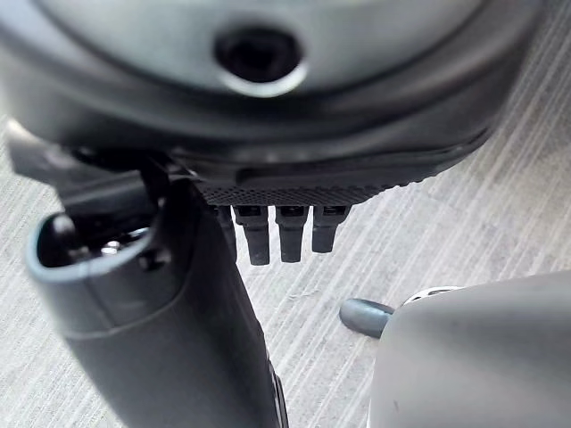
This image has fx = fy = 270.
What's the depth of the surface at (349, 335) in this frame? 53.7 centimeters
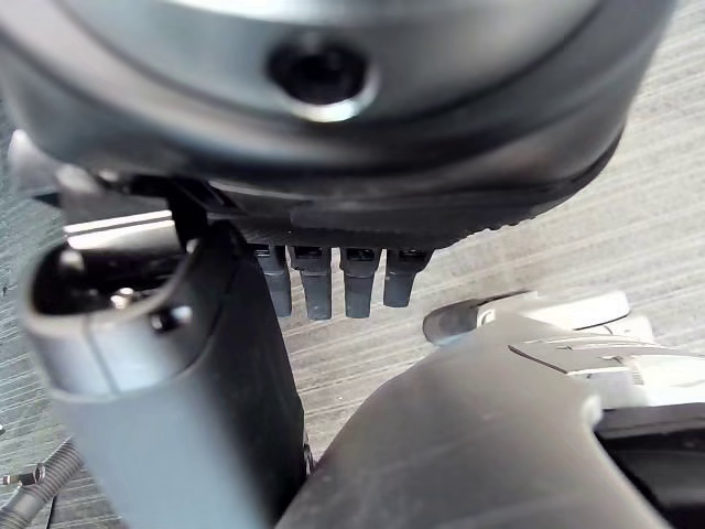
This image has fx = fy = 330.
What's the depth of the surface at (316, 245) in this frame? 9.2 centimeters
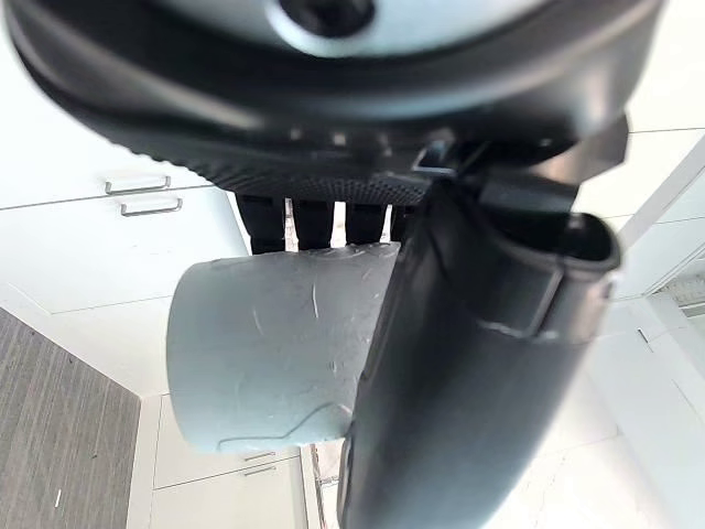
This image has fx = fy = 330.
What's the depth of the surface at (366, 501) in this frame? 7.4 centimeters
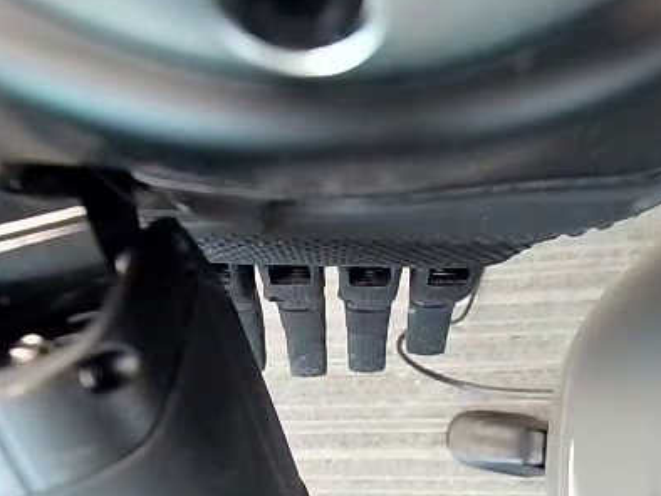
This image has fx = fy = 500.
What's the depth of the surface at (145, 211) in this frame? 6.6 centimeters
